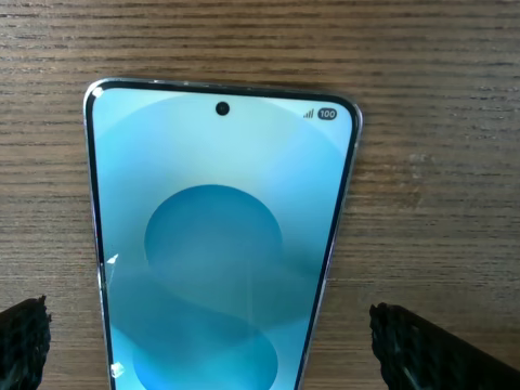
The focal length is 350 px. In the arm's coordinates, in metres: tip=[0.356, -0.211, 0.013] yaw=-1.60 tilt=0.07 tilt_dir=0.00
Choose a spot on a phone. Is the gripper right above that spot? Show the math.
Phone: pixel (218, 238)
Going straight down, the gripper lands at: (215, 283)
Offset right in the picture ≈ 0.001 m
Offset up in the picture ≈ 0.016 m
Picture right, in the arm's axes = (cos(yaw), sin(yaw)) = (cos(-1.60), sin(-1.60)) = (-0.029, -1.000)
Picture up, in the arm's axes = (-sin(yaw), cos(yaw)) = (1.000, -0.029)
Move = offset right × picture right + offset up × picture up = 0.001 × (-0.029, -1.000) + 0.016 × (1.000, -0.029) = (0.016, -0.001) m
Goal = tip + move = (0.356, -0.211) + (0.016, -0.001) = (0.372, -0.212) m
Length of the move = √(0.016² + (-0.001)²) = 0.016 m
Lined up (within 0.02 m)? 0.016 < 0.02, so yes
